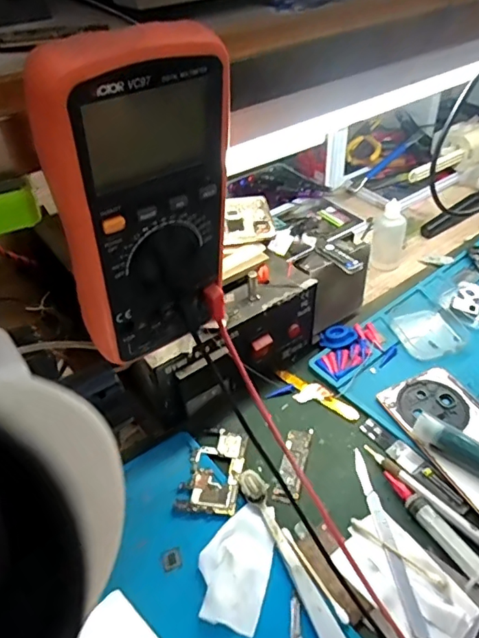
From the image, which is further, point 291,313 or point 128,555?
point 291,313

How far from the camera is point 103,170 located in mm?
232

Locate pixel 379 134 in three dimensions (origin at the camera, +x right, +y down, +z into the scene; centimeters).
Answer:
(22.8, -30.0, 83.5)

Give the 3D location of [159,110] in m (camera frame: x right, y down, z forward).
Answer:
(-0.036, -0.092, 0.229)

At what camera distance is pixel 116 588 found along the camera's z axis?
0.35 m

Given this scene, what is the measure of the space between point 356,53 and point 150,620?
0.40 metres

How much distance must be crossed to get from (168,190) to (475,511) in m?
0.32

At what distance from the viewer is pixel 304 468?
0.42 metres

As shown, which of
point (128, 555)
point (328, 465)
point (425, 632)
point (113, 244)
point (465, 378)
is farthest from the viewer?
point (465, 378)

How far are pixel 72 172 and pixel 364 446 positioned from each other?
0.32m

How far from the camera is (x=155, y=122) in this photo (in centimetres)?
23.1

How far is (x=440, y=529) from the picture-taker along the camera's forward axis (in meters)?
0.37

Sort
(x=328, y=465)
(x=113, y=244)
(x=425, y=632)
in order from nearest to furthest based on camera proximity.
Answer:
(x=113, y=244) < (x=425, y=632) < (x=328, y=465)

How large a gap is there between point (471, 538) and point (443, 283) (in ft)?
0.93

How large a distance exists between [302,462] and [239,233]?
0.669 ft

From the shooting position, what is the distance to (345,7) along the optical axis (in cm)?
32.2

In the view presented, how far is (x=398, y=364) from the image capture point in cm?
49.0

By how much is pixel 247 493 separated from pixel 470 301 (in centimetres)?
31.3

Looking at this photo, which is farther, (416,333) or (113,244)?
(416,333)

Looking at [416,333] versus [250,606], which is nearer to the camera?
[250,606]

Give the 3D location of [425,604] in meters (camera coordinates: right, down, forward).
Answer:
(0.119, 0.182, 0.341)

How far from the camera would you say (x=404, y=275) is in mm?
596

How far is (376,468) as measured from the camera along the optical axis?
41.3 centimetres
